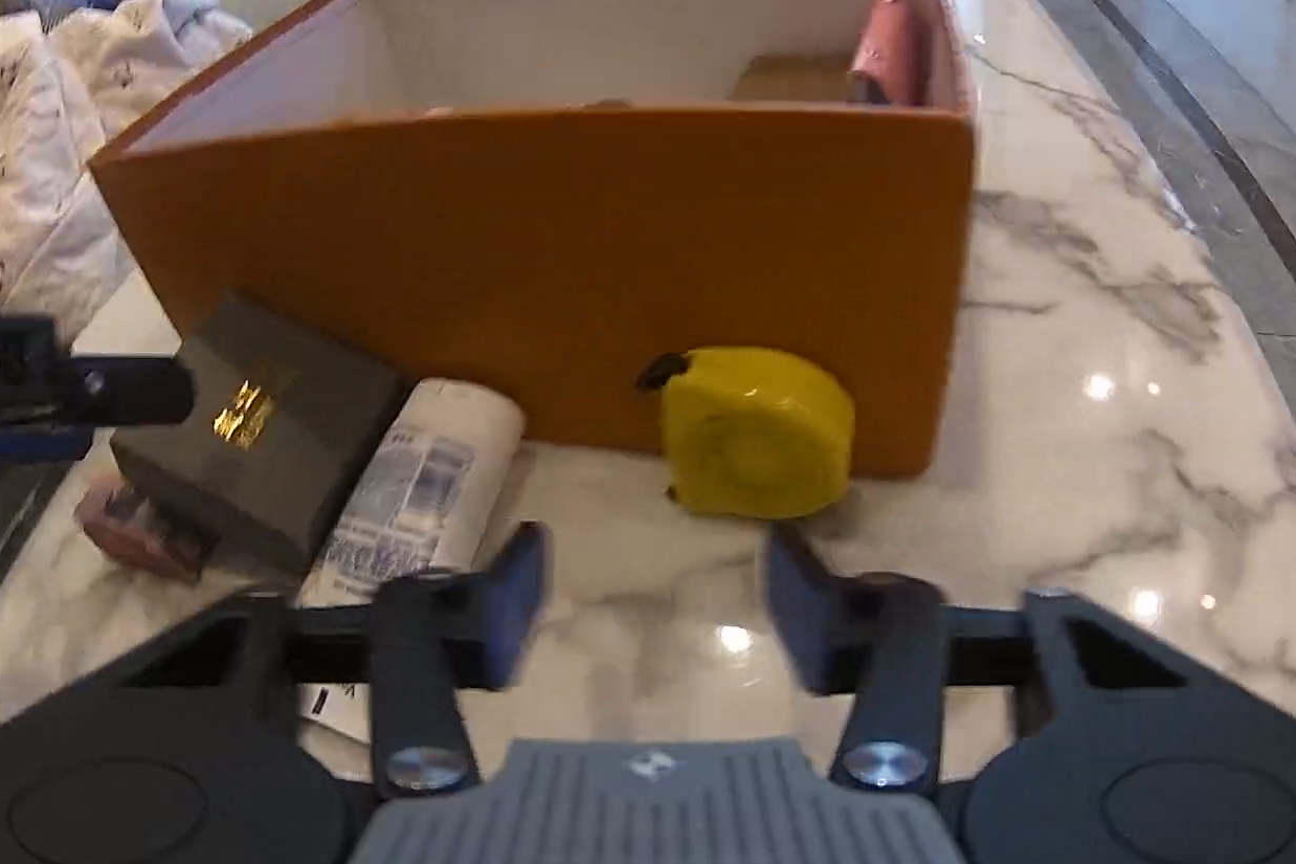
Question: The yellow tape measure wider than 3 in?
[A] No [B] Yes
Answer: A

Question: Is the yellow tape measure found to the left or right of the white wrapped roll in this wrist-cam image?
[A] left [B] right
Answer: B

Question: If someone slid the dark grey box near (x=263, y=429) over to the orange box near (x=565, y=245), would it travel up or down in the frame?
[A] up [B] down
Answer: A

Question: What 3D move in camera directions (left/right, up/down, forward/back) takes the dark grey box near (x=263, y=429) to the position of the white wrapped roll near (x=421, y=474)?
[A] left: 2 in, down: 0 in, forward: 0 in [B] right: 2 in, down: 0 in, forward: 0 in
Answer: B

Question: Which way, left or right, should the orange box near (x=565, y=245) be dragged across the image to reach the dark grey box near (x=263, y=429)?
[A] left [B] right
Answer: A

